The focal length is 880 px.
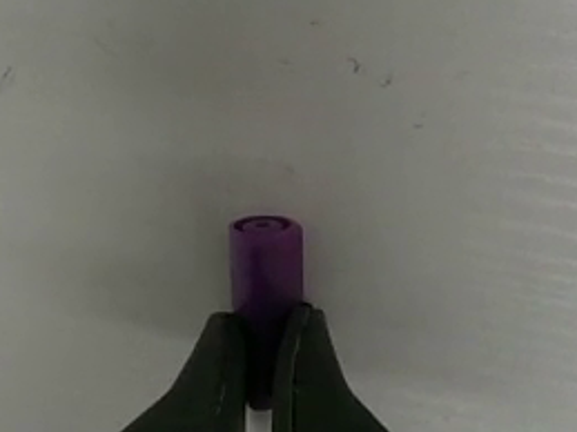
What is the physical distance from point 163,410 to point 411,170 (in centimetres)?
6.0

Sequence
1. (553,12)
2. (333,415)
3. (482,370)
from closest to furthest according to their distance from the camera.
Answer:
(333,415), (553,12), (482,370)

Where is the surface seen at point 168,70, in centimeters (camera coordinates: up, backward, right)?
(2.4, -14.4, -2.0)

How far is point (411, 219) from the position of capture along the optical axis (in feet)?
0.469

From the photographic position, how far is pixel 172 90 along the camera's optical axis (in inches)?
5.70

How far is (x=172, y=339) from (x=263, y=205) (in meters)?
0.032

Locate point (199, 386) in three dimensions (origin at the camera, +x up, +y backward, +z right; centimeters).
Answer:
(-2.1, -10.8, -1.1)

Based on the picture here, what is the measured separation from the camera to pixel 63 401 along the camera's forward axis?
17.0 cm

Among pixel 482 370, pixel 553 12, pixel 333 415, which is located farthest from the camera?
pixel 482 370

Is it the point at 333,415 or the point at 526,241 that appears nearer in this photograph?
the point at 333,415

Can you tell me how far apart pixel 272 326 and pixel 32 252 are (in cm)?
4.8

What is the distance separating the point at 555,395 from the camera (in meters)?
0.147

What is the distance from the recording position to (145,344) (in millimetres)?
162

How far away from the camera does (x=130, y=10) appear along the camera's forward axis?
0.142 meters

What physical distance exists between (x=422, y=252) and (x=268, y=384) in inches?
1.80

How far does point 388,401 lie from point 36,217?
0.231 feet

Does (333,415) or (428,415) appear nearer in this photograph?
(333,415)

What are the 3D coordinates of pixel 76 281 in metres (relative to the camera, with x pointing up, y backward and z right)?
(-0.012, -0.161, -0.038)

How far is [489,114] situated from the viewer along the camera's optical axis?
135mm

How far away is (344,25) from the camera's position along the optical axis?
0.444 ft

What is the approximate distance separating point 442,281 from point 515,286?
12mm

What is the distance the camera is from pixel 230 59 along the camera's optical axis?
5.55 inches

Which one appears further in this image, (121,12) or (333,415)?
(121,12)
